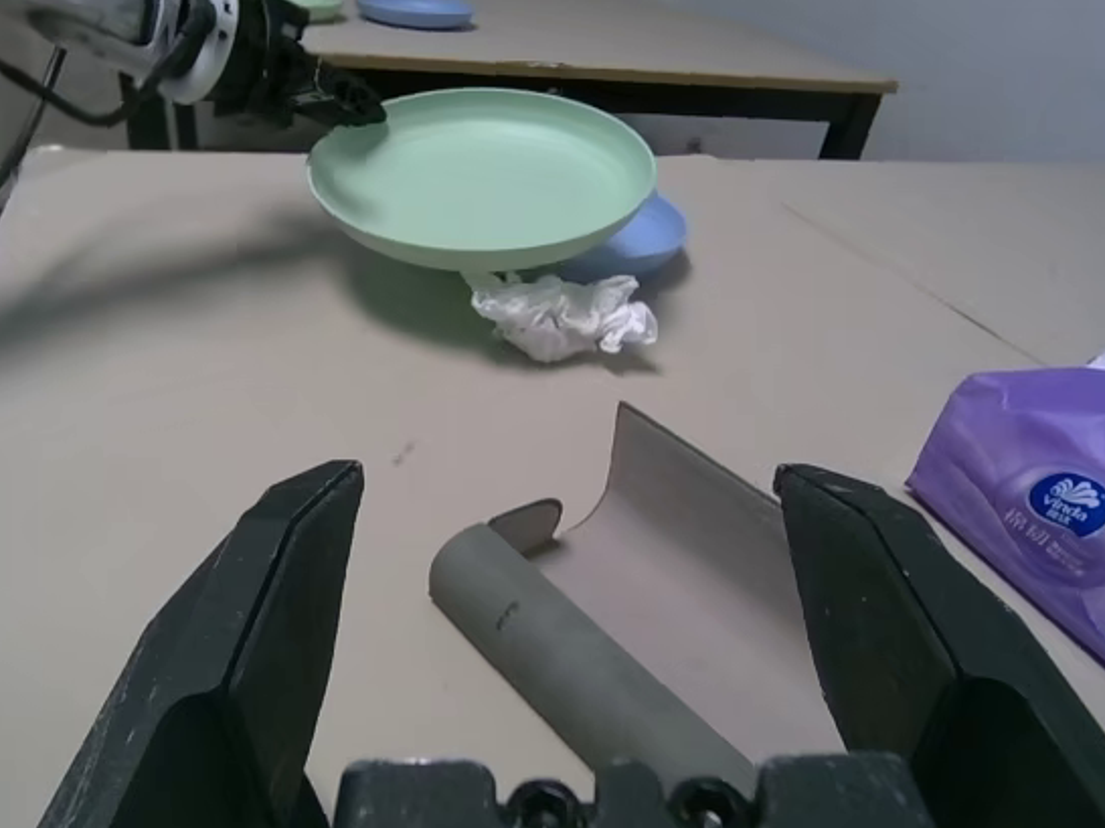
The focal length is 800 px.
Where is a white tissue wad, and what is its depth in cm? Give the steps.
Location: (551, 318)
Edges: (488, 318), (654, 318)
Apparent size = 654 - 488 = 166 px
Real size: about 8.2 cm
Distance = focal length * real size / apparent size = 800 * 8.2 / 166 = 39.5 cm
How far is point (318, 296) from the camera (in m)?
0.426
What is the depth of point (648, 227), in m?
0.534
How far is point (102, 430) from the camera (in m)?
0.310
